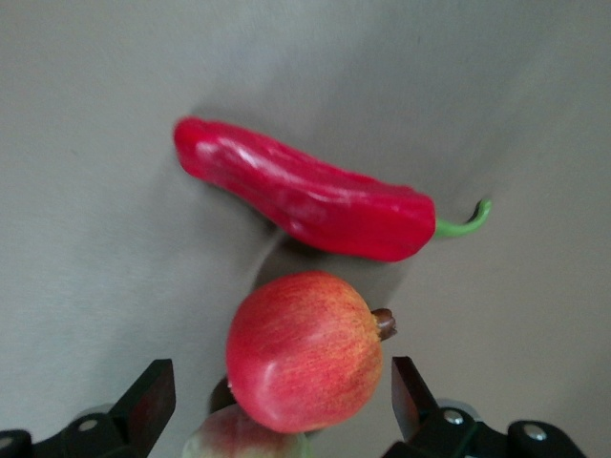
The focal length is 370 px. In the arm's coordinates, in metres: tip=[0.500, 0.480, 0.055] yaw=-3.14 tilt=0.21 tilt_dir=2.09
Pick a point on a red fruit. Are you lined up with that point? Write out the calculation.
Red fruit: pixel (303, 351)
Where the gripper would land: (283, 364)
Offset right in the picture ~ 0.008 m
Offset up in the picture ~ 0.010 m
Picture right, in the arm's axes = (cos(yaw), sin(yaw)) = (cos(-3.14), sin(-3.14)) = (-1.000, -0.002)
Picture up, in the arm's axes = (-sin(yaw), cos(yaw)) = (0.002, -1.000)
Move = offset right * picture right + offset up * picture up = 0.008 * (-1.000, -0.002) + 0.010 * (0.002, -1.000) = (-0.008, -0.010) m
Goal = tip + move = (0.500, 0.480) + (-0.008, -0.010) = (0.492, 0.470) m
Length of the move = sqrt((-0.008)**2 + (-0.010)**2) = 0.013 m
Lined up (within 0.02 m)? 0.013 < 0.02, so yes
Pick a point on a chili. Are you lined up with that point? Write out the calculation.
Chili: pixel (303, 197)
Where the gripper would land: (283, 364)
Offset right in the picture ~ 0.012 m
Offset up in the picture ~ 0.072 m
Picture right, in the arm's axes = (cos(yaw), sin(yaw)) = (cos(-3.14), sin(-3.14)) = (-1.000, -0.002)
Picture up, in the arm's axes = (-sin(yaw), cos(yaw)) = (0.002, -1.000)
Move = offset right * picture right + offset up * picture up = 0.012 * (-1.000, -0.002) + 0.072 * (0.002, -1.000) = (-0.012, -0.072) m
Goal = tip + move = (0.500, 0.480) + (-0.012, -0.072) = (0.488, 0.408) m
Length of the move = sqrt((-0.012)**2 + (-0.072)**2) = 0.073 m
Lined up (within 0.02 m)? 0.073 >= 0.02, so no
